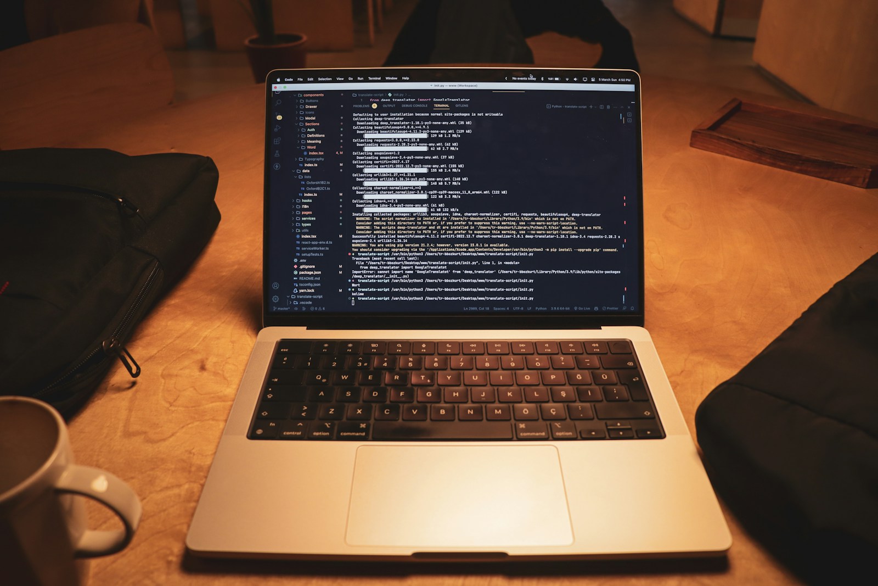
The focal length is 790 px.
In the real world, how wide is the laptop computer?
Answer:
289mm
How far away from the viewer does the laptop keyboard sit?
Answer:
540mm
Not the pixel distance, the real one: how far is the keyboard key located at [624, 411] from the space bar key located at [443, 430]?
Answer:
123mm
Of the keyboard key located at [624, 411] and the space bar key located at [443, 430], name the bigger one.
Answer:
the space bar key
